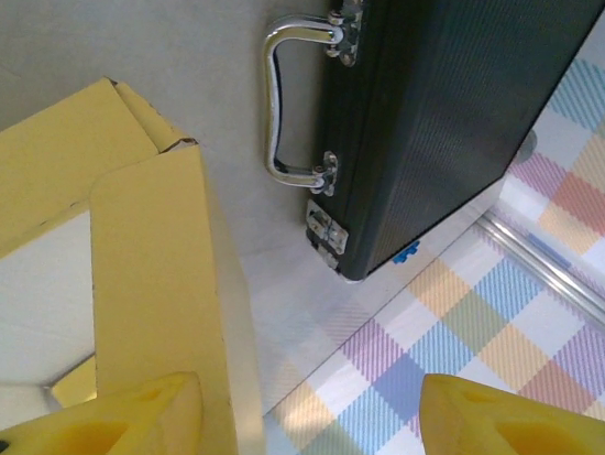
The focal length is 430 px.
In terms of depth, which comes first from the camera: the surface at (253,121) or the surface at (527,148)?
the surface at (253,121)
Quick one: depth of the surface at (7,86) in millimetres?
148 millimetres
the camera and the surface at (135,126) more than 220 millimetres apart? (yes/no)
no
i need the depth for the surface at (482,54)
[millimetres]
212 millimetres
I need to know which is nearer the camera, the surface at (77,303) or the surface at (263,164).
the surface at (77,303)
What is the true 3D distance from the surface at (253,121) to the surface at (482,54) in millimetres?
122 millimetres
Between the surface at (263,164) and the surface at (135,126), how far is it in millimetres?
154 millimetres
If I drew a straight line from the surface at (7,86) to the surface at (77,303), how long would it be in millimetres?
125 millimetres
